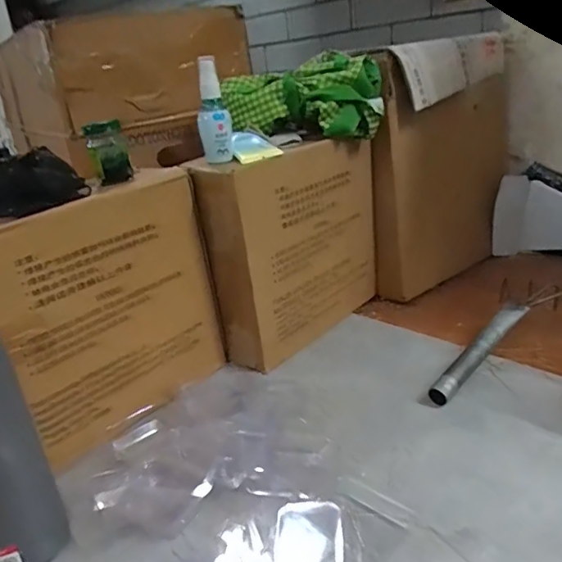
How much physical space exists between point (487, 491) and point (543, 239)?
0.639m

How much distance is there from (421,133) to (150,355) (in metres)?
0.504

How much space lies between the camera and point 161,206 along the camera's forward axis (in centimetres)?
61.9

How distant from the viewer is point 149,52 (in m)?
0.887

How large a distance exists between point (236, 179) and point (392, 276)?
1.162ft

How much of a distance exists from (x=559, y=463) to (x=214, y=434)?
0.343 metres

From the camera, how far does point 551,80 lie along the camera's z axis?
0.910 m

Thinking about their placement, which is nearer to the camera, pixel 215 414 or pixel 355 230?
pixel 215 414

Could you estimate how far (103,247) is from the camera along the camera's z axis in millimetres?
573

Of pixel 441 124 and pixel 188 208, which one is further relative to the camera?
pixel 441 124

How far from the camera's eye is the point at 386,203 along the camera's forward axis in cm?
82.1

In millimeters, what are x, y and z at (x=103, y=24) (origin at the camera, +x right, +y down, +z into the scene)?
(-266, -386, 794)

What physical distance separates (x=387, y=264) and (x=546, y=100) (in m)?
0.418

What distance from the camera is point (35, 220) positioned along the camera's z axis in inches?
20.30

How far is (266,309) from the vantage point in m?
0.688

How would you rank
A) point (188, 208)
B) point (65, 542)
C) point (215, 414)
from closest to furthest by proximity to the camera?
1. point (65, 542)
2. point (215, 414)
3. point (188, 208)

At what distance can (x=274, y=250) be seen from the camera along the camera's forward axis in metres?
0.678

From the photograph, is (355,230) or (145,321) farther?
(355,230)

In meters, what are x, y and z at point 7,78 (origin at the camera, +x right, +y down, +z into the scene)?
(-0.483, -0.358, 0.935)

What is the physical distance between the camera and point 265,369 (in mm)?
710

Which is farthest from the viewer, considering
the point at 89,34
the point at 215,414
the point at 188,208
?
the point at 89,34

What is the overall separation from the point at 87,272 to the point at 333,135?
14.09 inches

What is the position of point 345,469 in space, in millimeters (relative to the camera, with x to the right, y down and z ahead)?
(64, 187, 526)
